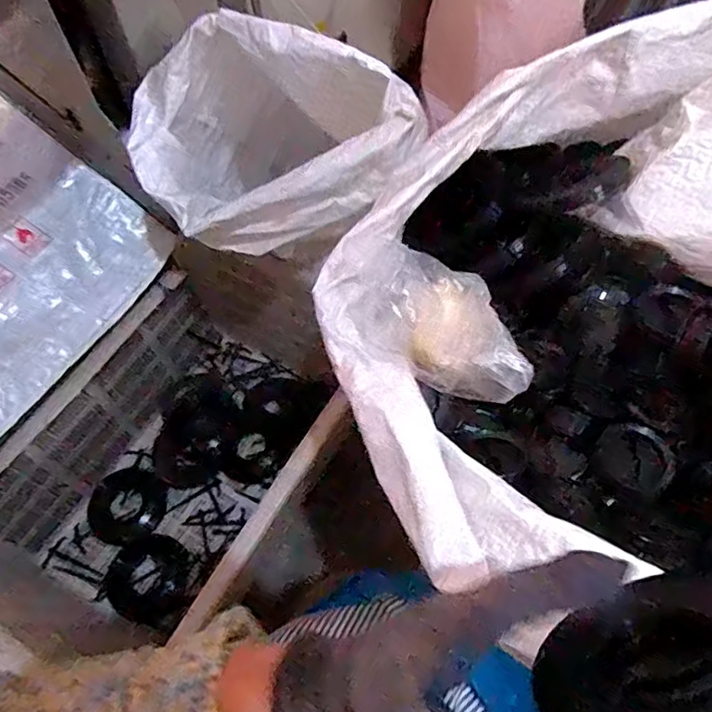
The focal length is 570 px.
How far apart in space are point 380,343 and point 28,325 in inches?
23.12

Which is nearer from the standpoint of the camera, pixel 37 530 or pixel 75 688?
pixel 75 688

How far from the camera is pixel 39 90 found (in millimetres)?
887

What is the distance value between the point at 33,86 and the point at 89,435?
0.55 metres

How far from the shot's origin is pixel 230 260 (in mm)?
1029

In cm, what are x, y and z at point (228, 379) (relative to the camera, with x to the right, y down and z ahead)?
(-24.1, 4.4, 108.7)

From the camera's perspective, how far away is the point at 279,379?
42.67 inches

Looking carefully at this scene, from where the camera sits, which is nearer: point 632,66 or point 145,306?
point 632,66

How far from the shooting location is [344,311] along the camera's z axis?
56.3cm

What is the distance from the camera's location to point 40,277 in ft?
2.85

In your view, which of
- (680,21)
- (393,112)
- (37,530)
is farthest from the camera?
(37,530)

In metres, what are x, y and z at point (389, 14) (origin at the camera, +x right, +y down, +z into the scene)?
(0.075, -0.769, 1.284)

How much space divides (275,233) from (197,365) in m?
0.42

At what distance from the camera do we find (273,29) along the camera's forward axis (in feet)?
2.30

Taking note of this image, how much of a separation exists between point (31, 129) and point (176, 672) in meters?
0.86

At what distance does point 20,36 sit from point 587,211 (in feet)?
2.79

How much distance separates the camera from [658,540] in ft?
1.57

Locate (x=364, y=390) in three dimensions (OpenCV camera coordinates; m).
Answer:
(0.008, 0.031, 0.512)

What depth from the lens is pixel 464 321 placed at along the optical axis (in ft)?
1.56

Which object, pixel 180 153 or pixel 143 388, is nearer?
pixel 180 153

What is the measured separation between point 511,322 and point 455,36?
83.8cm

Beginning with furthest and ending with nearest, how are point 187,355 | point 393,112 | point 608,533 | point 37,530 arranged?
point 187,355 > point 37,530 > point 393,112 > point 608,533

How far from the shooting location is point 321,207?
730 millimetres
